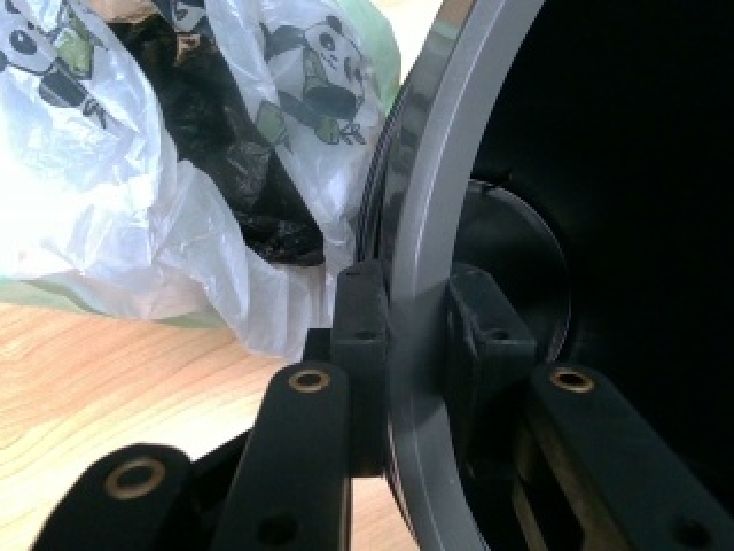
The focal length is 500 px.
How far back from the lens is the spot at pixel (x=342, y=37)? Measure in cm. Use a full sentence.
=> The spot at pixel (x=342, y=37) is at a depth of 23.4 cm.
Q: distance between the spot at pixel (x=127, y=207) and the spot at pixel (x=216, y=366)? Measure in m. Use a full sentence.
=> The real-world distance between the spot at pixel (x=127, y=207) and the spot at pixel (x=216, y=366) is approximately 0.217 m.
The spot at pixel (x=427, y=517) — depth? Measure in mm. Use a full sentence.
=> The spot at pixel (x=427, y=517) appears at a camera distance of 97 mm.
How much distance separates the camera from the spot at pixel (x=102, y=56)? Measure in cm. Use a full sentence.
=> The range from the camera to the spot at pixel (x=102, y=56) is 15.7 cm.
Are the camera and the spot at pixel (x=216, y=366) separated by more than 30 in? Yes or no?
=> No.
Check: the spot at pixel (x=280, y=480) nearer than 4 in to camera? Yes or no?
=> Yes.
